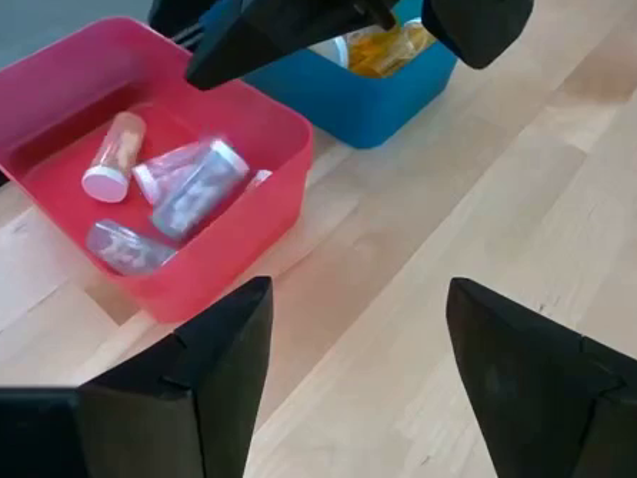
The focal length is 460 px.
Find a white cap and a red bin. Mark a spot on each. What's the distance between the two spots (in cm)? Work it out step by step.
White cap: pixel (104, 183), depth ~ 28.9 cm
Red bin: pixel (34, 113), depth ~ 29.5 cm
Difference across the image ~ 6.6 cm
Depth difference = 29.5 - 28.9 = 0.6 cm
Straight-line distance = sqrt(difference across the image**2 + depth difference**2) = sqrt(6.6**2 + 0.6**2) = 6.6 cm
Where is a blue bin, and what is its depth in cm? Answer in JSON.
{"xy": [359, 106], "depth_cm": 29.9}
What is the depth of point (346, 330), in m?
0.25
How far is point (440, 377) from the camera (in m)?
0.24
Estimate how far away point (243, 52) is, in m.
0.17
